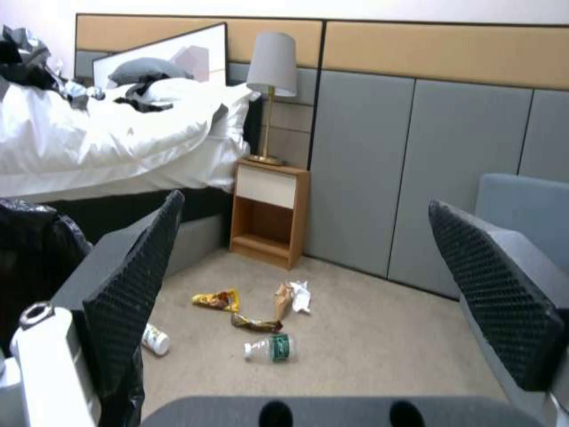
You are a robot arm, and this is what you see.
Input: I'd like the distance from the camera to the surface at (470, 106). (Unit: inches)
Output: 59.0 inches.
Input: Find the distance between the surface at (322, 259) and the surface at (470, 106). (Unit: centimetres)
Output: 102.2 centimetres.
